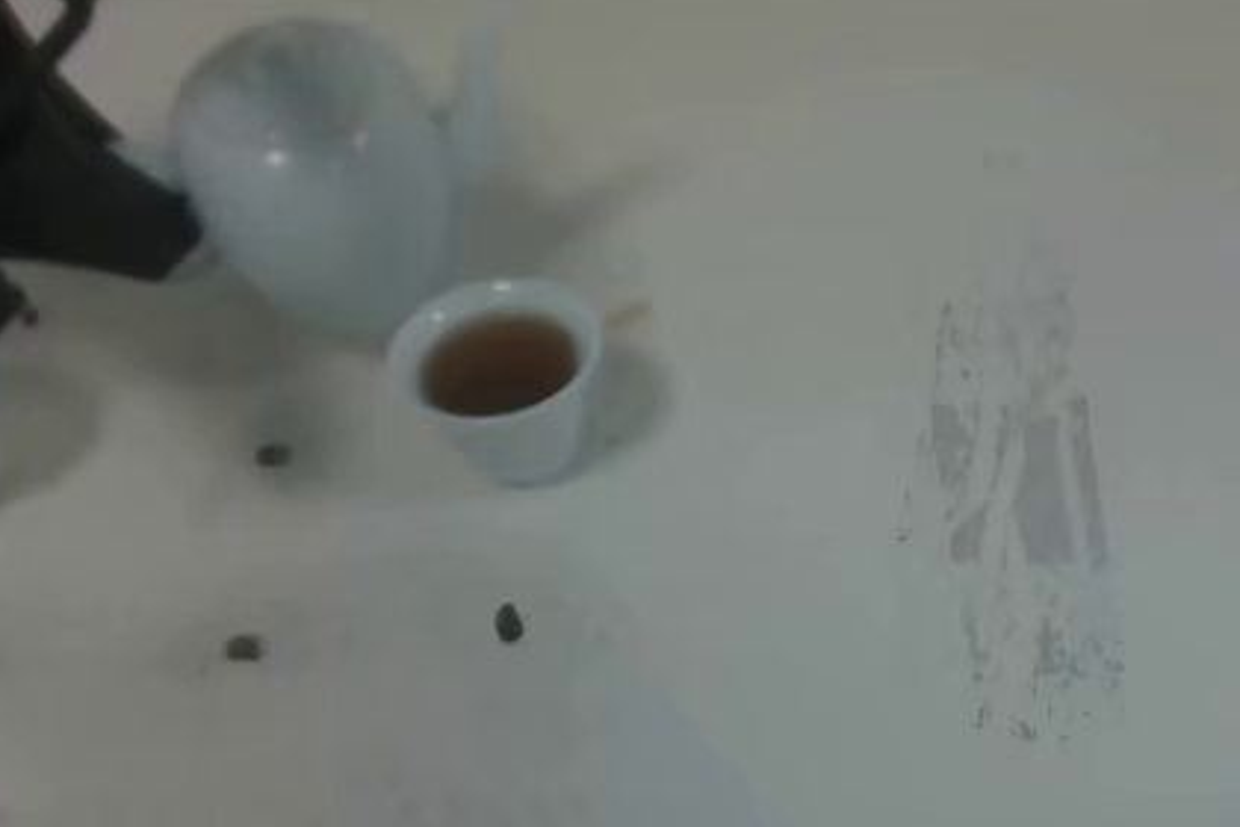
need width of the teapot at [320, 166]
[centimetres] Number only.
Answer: 8.0
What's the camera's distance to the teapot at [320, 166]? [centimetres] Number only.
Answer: 46.2
